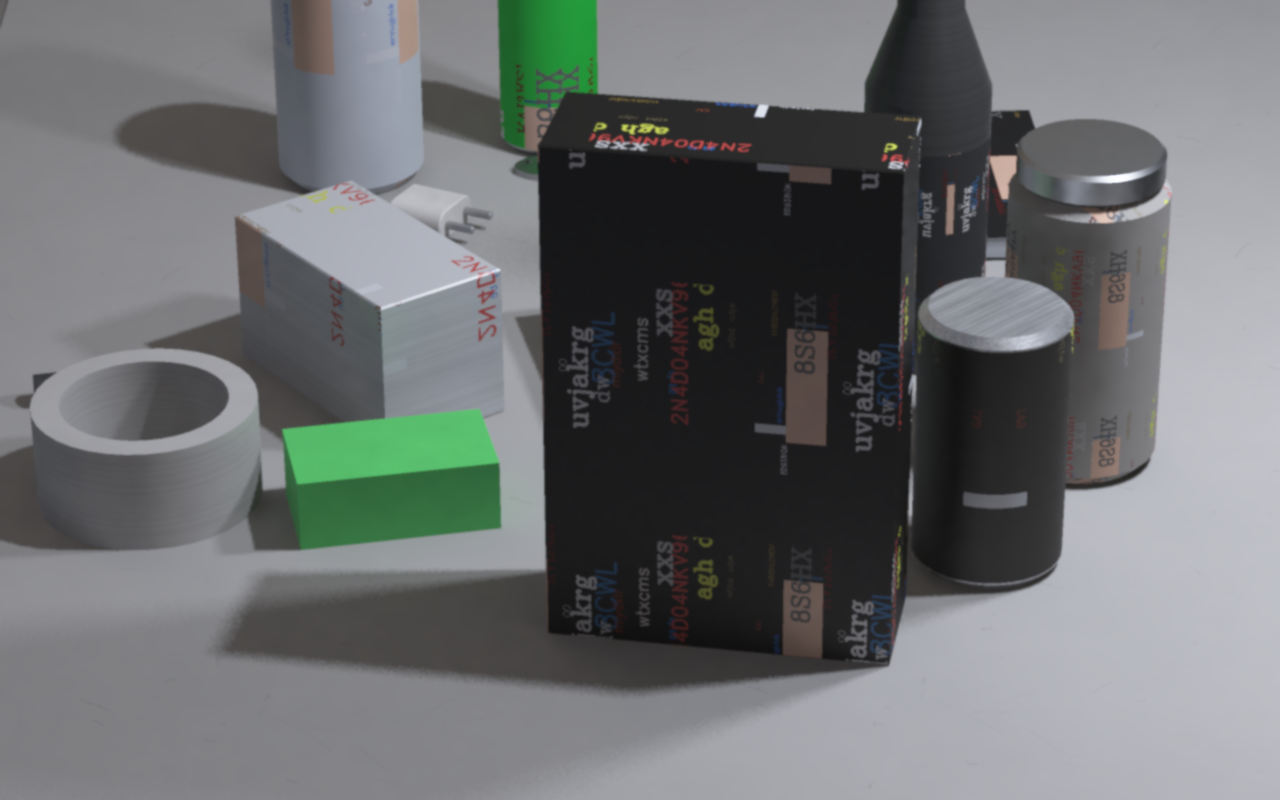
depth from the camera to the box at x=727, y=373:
1.55m
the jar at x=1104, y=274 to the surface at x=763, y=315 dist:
0.21m
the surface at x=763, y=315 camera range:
1.53m
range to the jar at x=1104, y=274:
1.68m
